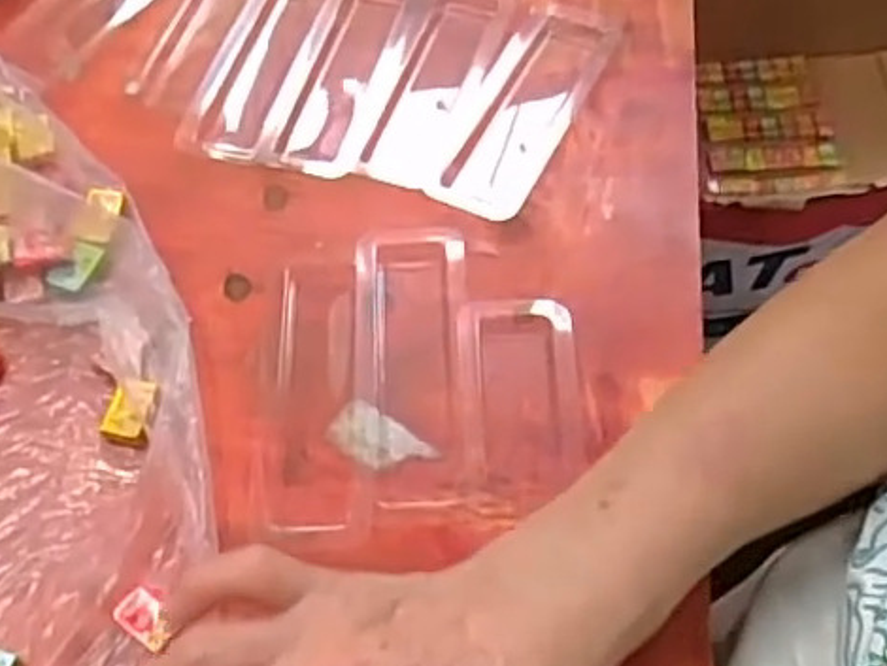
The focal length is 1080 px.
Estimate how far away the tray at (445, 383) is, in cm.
44.2
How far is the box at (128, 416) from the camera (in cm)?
43.6
